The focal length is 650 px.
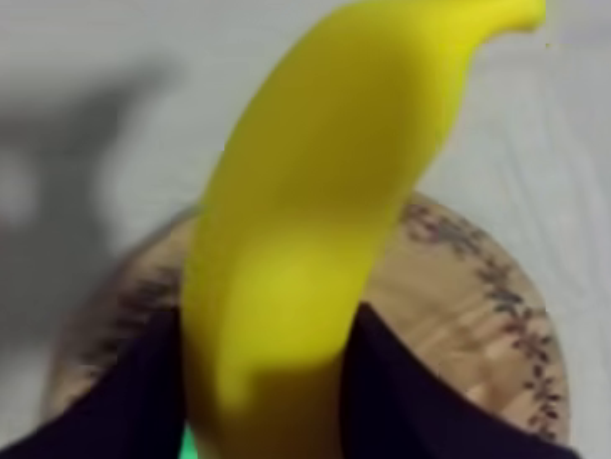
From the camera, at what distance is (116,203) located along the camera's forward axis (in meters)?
0.332

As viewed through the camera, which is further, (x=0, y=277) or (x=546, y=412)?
(x=546, y=412)

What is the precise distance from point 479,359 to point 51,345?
0.252 meters

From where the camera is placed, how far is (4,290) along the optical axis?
31.3cm

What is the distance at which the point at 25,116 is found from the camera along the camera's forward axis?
1.042 feet

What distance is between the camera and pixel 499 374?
15.36 inches

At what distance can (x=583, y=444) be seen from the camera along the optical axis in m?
0.412

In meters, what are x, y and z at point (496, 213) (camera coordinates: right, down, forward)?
(0.121, -0.009, 0.400)

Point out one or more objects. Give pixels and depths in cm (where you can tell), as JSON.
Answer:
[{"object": "board", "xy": [476, 302], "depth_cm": 38.6}, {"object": "banana", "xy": [317, 235]}]

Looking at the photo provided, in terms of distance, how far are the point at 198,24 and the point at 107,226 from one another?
12.3cm

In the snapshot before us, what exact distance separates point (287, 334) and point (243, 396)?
1.5 centimetres

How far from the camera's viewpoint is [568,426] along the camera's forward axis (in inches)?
15.61

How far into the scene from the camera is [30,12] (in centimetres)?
31.8

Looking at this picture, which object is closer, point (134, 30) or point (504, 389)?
point (134, 30)

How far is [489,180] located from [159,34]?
0.720 feet

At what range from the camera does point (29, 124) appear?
31.8 cm

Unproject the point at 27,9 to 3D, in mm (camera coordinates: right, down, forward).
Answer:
(-151, -121, 317)

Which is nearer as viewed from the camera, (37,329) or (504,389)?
(37,329)
